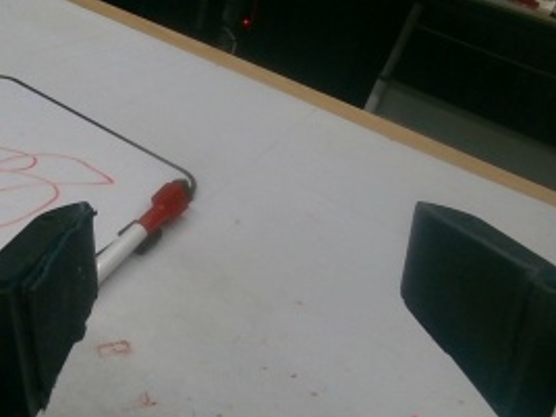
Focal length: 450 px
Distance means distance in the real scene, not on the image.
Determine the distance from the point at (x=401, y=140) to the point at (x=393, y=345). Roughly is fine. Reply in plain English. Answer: ~12 in
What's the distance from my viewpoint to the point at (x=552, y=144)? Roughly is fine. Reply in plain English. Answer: Around 61 in.
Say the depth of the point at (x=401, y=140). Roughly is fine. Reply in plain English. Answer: 20 in.
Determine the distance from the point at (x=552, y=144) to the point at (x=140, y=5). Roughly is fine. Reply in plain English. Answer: About 55 in, straight-line.
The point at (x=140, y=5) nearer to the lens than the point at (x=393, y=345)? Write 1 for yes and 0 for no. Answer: 0
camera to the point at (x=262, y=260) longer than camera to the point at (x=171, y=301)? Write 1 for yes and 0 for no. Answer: 1
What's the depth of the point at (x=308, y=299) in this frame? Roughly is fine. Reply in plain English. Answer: It's 10 in away.
